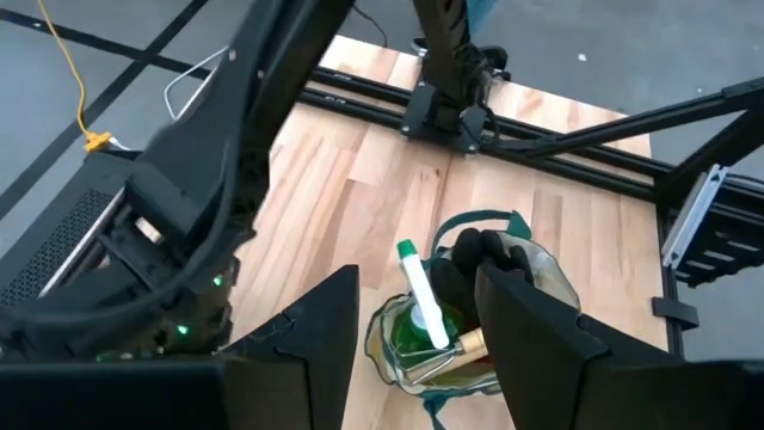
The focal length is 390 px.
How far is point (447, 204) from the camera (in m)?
0.569
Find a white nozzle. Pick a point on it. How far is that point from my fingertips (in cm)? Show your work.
Where the fingertips would meet: at (420, 286), depth ≈ 11.0 cm
White nozzle: at (420, 303), depth ≈ 32.1 cm
Ahead = object depth − fingertip depth = 32.1 − 11.0 = 21.1 cm
Right of the fingertips ≈ 1.9 cm
Down from the fingertips ≈ 5.2 cm
Straight-line distance = √(ahead² + right² + down²) = √(21.1² + 1.9² + 5.2²) = 21.8 cm
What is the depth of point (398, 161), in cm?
59.9
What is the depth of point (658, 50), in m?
2.261
